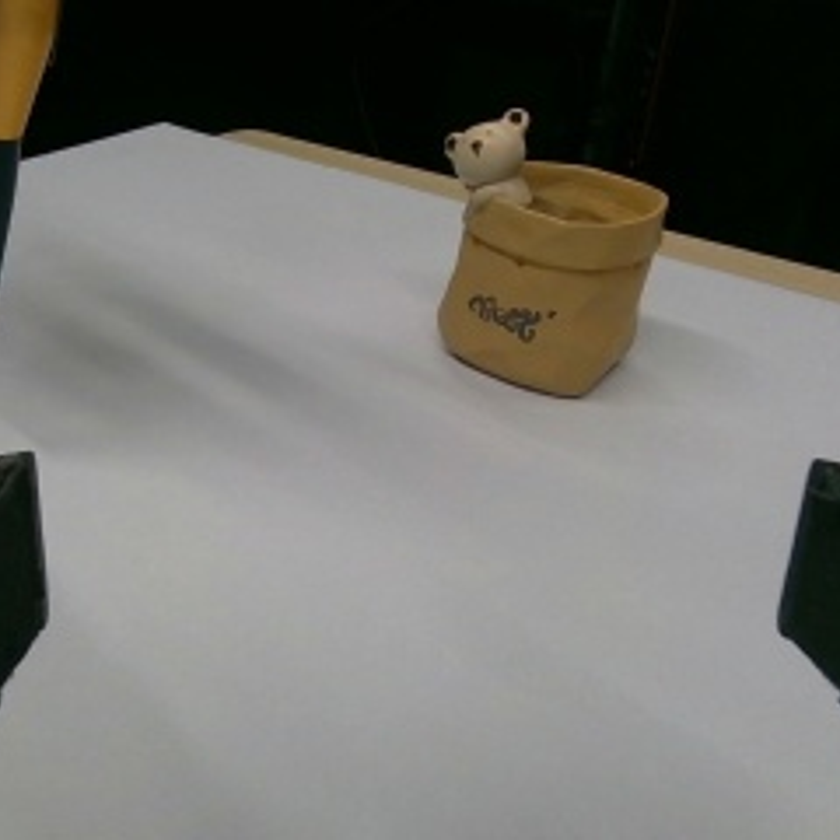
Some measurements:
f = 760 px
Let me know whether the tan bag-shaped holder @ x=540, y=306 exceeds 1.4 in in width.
Yes.
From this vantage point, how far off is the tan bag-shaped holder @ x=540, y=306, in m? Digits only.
0.299
